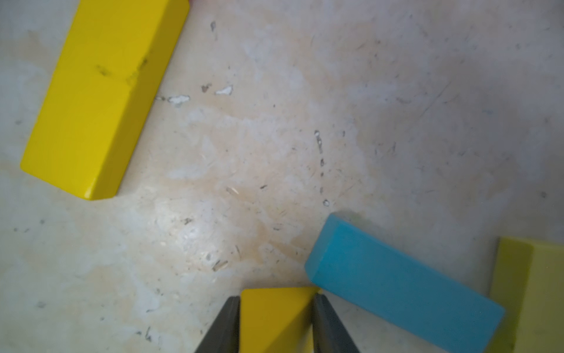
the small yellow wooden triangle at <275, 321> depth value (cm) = 7.3
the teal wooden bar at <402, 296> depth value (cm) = 8.5
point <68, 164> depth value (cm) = 7.7
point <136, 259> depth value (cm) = 9.5
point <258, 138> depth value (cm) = 9.2
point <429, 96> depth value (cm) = 9.2
